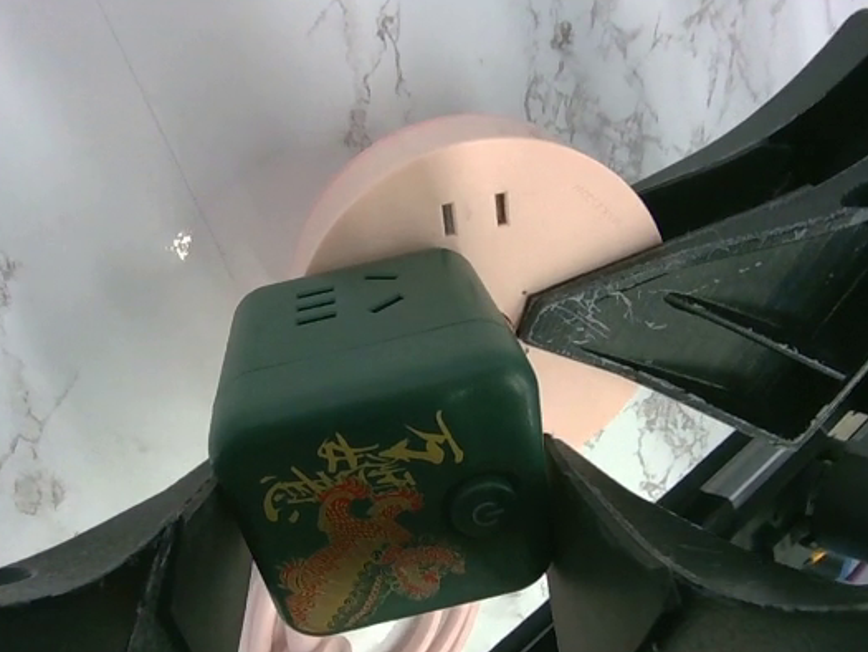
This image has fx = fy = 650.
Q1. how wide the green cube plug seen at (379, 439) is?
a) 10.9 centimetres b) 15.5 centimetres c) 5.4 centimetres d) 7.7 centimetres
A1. c

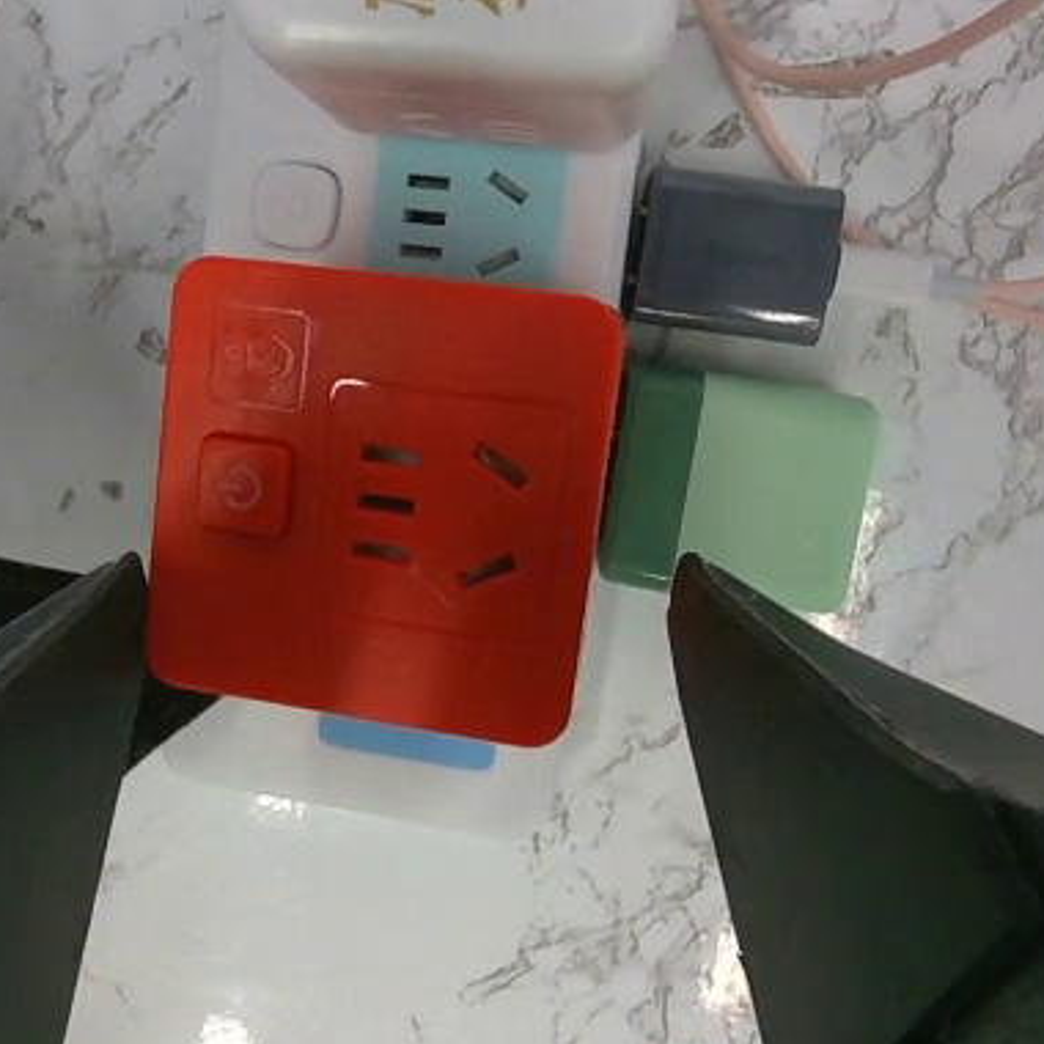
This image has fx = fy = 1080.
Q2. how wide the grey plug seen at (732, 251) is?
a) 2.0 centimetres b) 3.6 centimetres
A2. b

